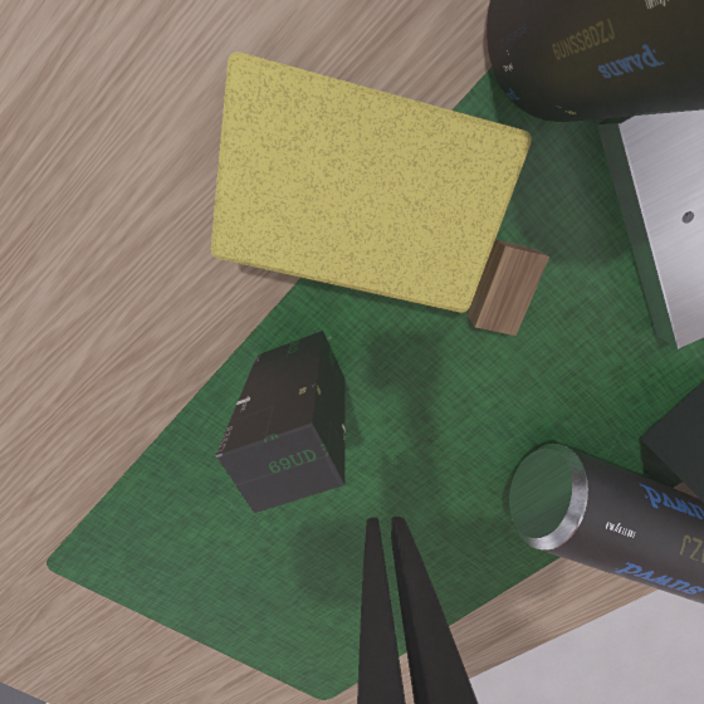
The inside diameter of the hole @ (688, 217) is 0.2 inches.
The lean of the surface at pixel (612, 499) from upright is 39°.
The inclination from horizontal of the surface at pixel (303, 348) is 90°.
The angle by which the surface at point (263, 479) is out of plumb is 90°.
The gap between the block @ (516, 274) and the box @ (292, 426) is 2.6 inches.
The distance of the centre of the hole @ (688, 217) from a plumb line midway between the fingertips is 5.9 inches.
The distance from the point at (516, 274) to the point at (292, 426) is 4.4 inches.
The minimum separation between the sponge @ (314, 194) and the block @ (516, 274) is 0.4 inches.
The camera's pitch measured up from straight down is 26°.
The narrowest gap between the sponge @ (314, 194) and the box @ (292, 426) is 1.2 inches.
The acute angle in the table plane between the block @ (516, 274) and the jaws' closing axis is 77°.
